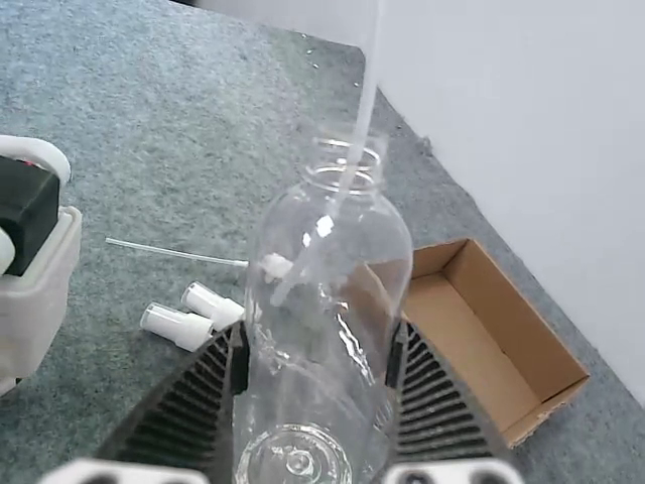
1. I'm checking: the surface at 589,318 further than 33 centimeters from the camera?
Yes
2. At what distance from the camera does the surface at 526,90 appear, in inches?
21.5 inches
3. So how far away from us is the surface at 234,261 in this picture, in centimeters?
35.1 centimeters
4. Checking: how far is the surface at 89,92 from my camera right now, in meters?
0.426 meters
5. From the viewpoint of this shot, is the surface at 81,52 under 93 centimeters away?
Yes
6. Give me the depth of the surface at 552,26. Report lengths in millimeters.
509 millimeters
